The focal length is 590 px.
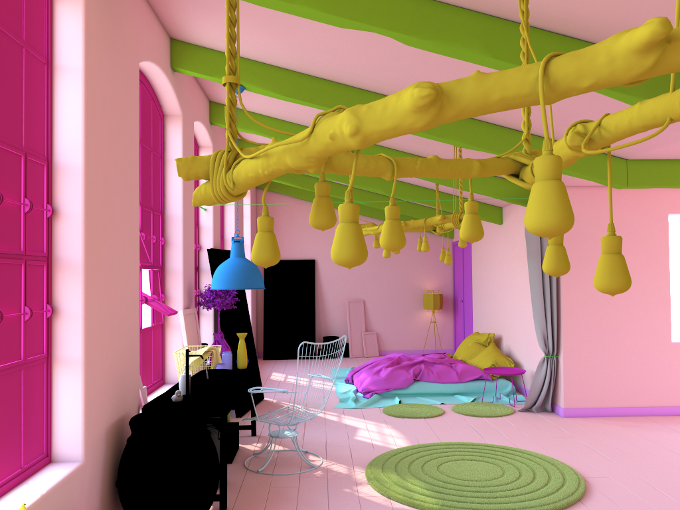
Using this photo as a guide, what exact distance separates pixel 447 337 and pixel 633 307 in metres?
6.20

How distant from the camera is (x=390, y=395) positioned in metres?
8.80

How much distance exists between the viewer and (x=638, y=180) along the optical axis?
5816mm

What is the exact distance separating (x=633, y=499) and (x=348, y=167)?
4.08m

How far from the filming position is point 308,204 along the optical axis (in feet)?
44.0

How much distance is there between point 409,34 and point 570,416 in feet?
18.4

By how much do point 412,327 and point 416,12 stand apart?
10258 mm

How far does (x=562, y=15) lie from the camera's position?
3.54m

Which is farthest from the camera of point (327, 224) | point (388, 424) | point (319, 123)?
point (388, 424)

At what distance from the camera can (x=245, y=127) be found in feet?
25.3

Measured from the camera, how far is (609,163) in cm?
173

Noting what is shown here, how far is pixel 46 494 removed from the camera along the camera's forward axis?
120 inches

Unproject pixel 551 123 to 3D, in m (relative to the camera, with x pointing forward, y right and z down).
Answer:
(2.26, 0.81, -0.53)

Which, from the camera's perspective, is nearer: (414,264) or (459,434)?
(459,434)

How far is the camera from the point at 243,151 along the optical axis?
7.08ft

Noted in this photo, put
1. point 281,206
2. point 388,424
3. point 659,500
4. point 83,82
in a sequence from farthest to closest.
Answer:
point 281,206
point 388,424
point 659,500
point 83,82

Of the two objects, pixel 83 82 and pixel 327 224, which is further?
pixel 83 82

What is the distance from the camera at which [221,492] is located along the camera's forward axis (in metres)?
4.57

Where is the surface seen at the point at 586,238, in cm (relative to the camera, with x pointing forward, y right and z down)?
(750, 314, -29)

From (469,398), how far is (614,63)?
769cm

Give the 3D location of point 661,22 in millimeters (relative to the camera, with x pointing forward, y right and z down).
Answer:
(1107, 604, -449)

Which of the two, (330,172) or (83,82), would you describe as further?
(83,82)

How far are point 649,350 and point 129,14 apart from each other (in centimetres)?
699
